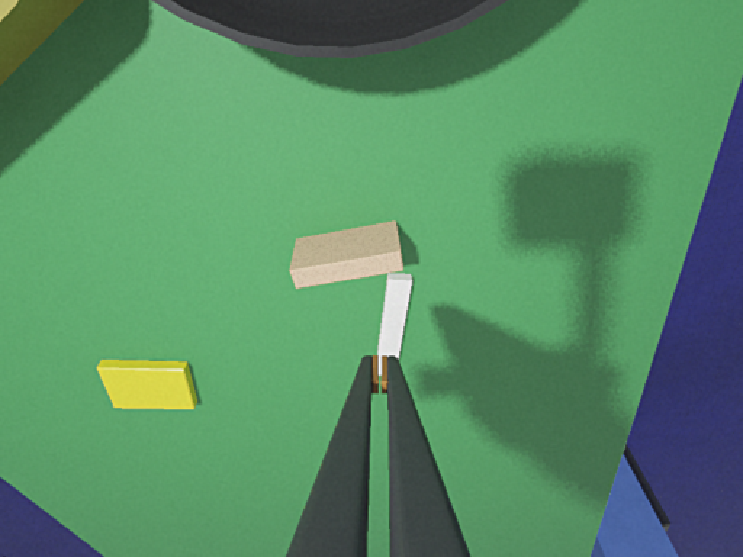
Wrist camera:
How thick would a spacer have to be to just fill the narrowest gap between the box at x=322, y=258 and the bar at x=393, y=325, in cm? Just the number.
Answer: 2
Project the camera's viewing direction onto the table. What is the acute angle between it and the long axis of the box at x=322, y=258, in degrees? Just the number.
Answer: 82
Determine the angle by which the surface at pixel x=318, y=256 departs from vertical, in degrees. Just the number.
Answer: 0
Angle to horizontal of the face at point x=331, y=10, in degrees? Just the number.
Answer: 59
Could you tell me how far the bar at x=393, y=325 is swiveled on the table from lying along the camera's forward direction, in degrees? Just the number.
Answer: 7
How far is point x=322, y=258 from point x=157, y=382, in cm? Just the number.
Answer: 16
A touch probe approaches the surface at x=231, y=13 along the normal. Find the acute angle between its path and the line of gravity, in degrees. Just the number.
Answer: 68
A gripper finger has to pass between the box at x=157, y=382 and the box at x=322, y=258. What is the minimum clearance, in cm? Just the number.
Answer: 12
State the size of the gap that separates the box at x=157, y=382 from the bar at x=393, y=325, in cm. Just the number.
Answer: 12
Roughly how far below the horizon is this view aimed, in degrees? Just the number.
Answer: 53
